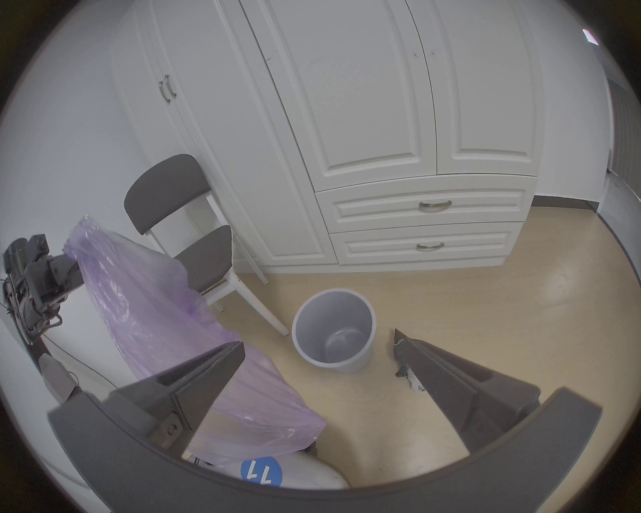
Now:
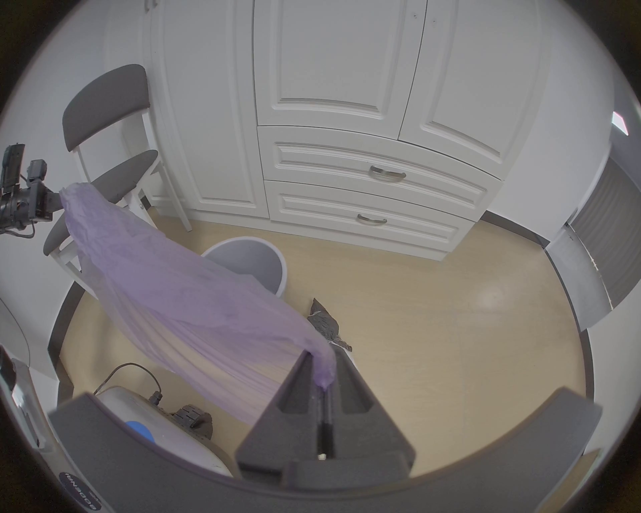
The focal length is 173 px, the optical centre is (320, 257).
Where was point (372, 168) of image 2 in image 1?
[420, 205]
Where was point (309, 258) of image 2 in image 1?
[380, 291]
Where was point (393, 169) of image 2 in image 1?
[439, 201]
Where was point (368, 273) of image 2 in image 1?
[437, 295]
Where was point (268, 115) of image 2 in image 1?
[322, 182]
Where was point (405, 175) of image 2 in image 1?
[450, 202]
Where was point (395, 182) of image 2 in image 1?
[443, 210]
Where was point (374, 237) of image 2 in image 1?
[435, 260]
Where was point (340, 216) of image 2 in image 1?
[401, 250]
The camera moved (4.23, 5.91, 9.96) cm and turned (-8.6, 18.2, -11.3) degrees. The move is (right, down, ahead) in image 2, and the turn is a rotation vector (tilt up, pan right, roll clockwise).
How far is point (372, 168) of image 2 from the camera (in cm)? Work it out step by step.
In image 1: (420, 205)
Lens distortion: too large to triangulate
Depth ≈ 46.0 cm
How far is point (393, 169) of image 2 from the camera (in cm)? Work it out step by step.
In image 1: (439, 201)
Lens distortion: too large to triangulate
Depth ≈ 45.3 cm
